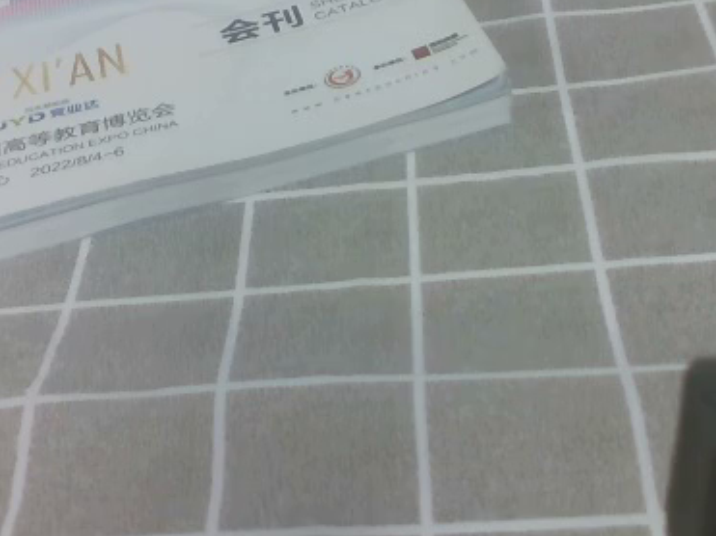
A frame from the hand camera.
How far away does the surface at x=545, y=386 sit from the point where this was shot, in inches?
I'd say 10.6 inches.
Tell me how much more distant the surface at x=253, y=218 is than the surface at x=398, y=365. Give it in inches.
It's 1.9 inches deeper.
I want to know how far the surface at x=253, y=218 is from the surface at x=186, y=282. Give it in inches.
Somewhere around 1.1 inches.
Which sits further from the lens, the surface at x=186, y=282 or the surface at x=622, y=529?
I think the surface at x=186, y=282.
I need to know which of the surface at x=620, y=81 and the surface at x=579, y=471 is farther from the camera.
The surface at x=620, y=81 lies farther out.
Estimate how far the surface at x=579, y=471 lies from the surface at x=545, y=386 in the physical scene. Give it in inches.
Just about 1.0 inches.
